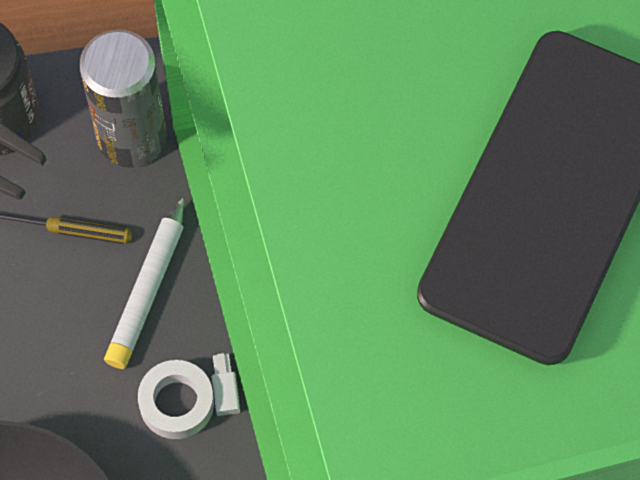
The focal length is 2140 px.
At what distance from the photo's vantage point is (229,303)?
1572 mm

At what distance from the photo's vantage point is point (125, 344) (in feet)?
5.090

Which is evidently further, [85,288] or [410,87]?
[85,288]

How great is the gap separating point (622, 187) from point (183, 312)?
2.147 ft

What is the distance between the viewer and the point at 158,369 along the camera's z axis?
5.057 feet

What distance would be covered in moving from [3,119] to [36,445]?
0.244 m

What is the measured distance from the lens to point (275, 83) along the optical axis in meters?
1.001

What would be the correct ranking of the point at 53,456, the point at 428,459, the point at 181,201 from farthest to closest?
the point at 181,201 → the point at 53,456 → the point at 428,459

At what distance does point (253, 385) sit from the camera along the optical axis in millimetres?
1549

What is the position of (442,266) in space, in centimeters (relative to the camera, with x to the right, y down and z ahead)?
(5.5, 1.2, 95.9)

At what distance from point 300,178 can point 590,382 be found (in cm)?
16.2

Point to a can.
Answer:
(124, 97)

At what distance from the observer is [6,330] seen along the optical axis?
1.572m

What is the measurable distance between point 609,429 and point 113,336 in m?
0.678

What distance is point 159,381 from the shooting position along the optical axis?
1.539 metres

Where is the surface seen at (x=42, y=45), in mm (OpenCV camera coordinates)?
(-311, -218, 2397)

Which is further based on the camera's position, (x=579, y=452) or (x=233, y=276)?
(x=233, y=276)

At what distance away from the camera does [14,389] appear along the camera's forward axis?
1.556 meters

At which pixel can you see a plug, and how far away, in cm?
(224, 386), 154.5 cm
